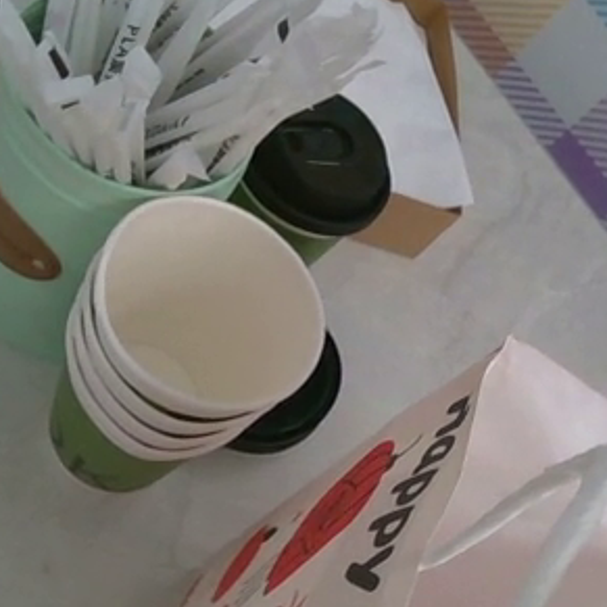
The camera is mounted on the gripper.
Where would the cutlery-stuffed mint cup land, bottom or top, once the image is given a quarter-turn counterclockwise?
bottom

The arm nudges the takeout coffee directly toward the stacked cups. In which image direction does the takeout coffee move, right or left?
left

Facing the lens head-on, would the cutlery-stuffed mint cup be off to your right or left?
right

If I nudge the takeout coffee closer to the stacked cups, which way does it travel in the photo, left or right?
left

